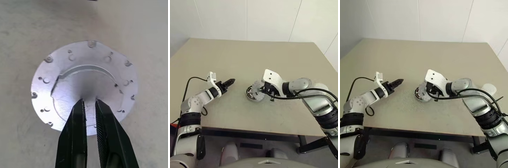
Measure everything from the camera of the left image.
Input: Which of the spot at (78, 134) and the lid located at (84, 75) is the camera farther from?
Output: The lid located at (84, 75) is further.
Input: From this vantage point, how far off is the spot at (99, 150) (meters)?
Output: Roughly 0.078 m.
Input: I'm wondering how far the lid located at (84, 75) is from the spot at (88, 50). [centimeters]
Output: approx 1.9 cm
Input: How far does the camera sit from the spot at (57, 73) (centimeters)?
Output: Its depth is about 10.3 cm.
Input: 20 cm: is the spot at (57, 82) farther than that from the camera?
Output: No
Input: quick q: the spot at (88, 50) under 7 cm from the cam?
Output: No
